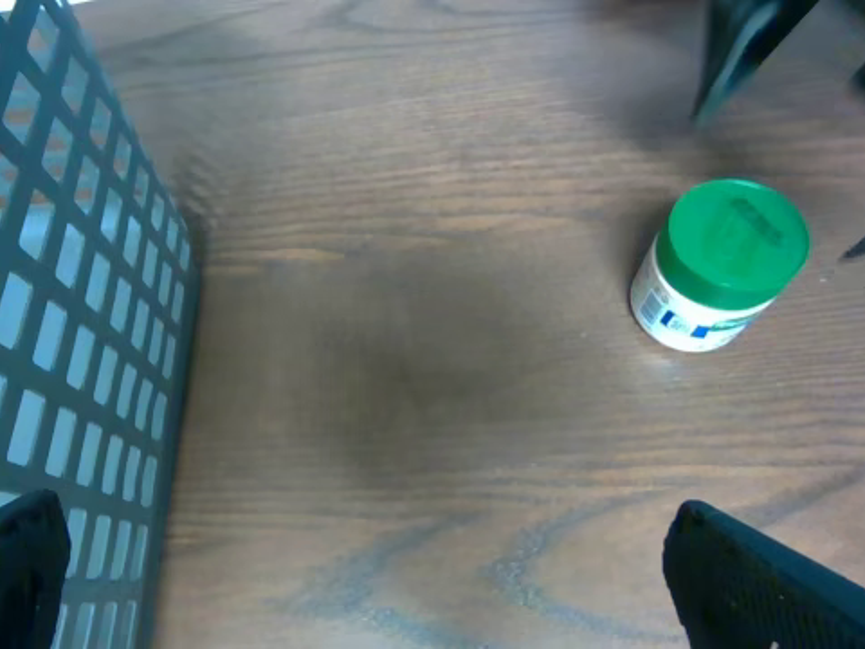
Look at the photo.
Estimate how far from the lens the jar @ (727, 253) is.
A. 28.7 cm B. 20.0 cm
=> A
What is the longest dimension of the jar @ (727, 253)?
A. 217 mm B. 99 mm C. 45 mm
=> B
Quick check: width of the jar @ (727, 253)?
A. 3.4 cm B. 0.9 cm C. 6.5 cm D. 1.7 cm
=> C
